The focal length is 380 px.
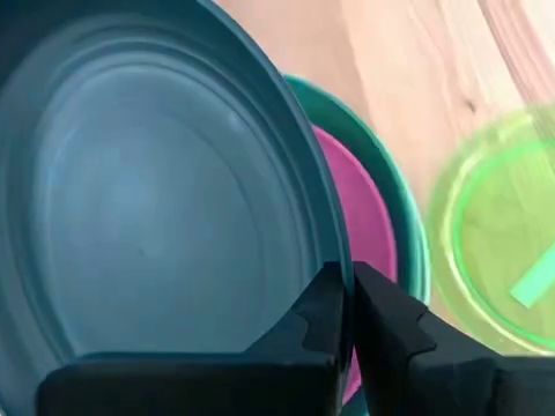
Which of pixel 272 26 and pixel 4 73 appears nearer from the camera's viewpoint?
pixel 4 73

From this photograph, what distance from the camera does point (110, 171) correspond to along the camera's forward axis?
0.475 ft

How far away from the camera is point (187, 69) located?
12.5 centimetres

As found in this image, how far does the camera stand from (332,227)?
4.32 inches

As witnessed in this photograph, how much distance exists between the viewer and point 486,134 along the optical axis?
226mm

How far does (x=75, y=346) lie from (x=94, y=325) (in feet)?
0.049

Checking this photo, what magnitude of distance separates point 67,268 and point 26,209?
31 mm

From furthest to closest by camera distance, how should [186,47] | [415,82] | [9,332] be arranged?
[415,82], [9,332], [186,47]

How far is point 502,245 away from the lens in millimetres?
205

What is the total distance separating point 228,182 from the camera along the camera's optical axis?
0.416 feet

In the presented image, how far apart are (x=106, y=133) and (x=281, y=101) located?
0.073m

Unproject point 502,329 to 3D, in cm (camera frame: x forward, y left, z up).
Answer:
(19.3, -12.3, -6.7)

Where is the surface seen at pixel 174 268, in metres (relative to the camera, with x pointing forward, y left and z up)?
(0.137, 0.037, -0.022)

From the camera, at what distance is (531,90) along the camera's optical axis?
225 mm

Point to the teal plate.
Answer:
(408, 225)

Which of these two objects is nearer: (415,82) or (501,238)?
(501,238)

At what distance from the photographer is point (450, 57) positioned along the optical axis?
0.250 m
